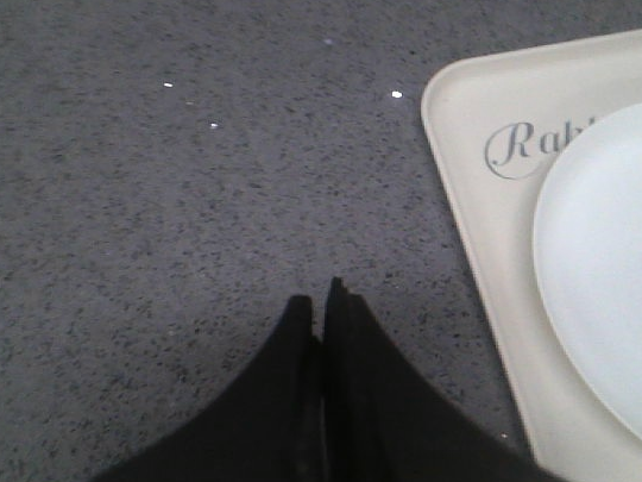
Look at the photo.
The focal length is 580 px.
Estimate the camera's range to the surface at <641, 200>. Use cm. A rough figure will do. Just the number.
29
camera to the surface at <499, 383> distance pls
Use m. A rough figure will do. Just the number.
0.26
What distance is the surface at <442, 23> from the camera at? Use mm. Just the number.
340
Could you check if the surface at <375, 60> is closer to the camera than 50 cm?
Yes
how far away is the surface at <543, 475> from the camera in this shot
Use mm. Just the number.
63
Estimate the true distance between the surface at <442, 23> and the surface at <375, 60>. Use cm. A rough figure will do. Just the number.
5
